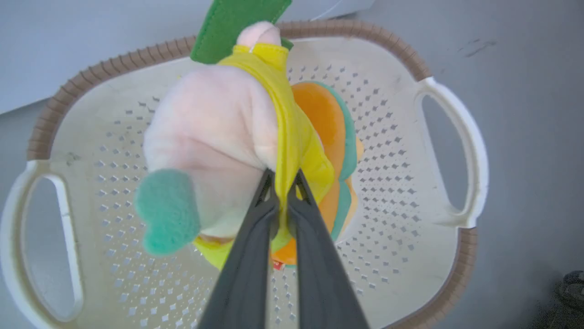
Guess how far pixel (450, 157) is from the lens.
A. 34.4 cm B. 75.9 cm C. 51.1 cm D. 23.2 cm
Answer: A.
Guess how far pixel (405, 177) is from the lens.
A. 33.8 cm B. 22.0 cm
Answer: B.
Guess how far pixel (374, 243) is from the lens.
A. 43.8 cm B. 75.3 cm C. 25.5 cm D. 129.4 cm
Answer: C.
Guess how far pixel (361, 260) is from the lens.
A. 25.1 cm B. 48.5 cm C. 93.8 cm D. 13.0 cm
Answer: A.
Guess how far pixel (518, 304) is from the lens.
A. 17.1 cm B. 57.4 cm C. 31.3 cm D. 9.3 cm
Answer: C.
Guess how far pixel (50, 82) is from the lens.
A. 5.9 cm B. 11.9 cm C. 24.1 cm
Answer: C.
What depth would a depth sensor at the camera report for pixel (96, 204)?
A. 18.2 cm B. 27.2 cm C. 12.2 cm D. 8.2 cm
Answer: A.
